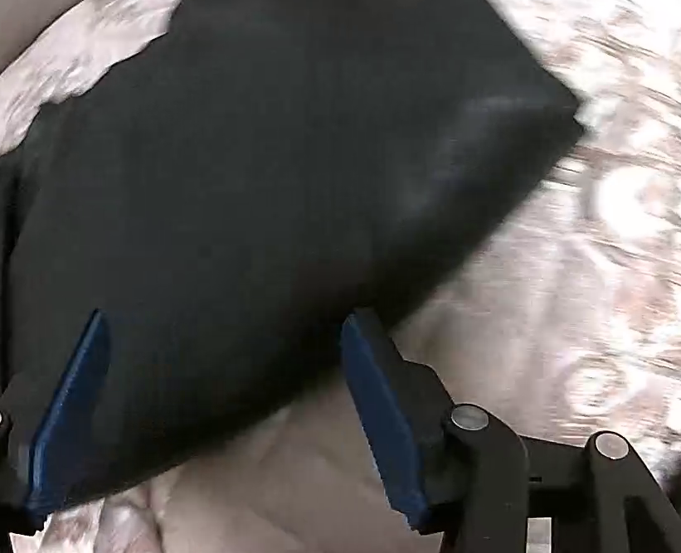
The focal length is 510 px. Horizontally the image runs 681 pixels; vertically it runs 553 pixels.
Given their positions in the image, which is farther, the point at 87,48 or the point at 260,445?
the point at 87,48

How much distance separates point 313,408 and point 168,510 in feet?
0.250

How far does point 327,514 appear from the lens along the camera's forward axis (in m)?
0.158

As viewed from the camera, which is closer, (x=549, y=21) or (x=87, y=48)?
(x=549, y=21)

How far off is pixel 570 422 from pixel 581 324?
2.8 cm

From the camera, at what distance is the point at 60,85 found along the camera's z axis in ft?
1.297

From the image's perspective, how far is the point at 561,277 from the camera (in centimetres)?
14.7

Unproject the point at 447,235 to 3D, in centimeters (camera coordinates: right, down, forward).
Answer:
(3.1, -1.1, 14.6)

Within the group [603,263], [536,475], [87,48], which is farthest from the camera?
[87,48]

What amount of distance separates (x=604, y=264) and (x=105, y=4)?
1.629 feet

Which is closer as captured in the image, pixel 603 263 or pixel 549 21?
pixel 603 263

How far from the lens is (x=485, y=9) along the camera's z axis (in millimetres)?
155

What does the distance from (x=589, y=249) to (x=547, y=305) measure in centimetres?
2.1

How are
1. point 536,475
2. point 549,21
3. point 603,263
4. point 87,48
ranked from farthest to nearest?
point 87,48
point 549,21
point 603,263
point 536,475

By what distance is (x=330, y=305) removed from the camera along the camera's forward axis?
15.0cm

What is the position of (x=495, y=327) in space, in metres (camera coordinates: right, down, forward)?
(0.049, 0.017, 0.154)

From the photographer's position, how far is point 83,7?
472 millimetres

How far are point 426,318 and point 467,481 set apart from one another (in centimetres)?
9.5

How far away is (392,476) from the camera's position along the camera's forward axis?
84mm

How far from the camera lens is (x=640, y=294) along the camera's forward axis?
13.1cm

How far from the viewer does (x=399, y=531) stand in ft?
0.476

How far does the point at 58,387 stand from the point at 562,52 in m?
0.196

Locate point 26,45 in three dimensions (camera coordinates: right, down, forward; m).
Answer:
(-0.365, -0.269, 0.474)
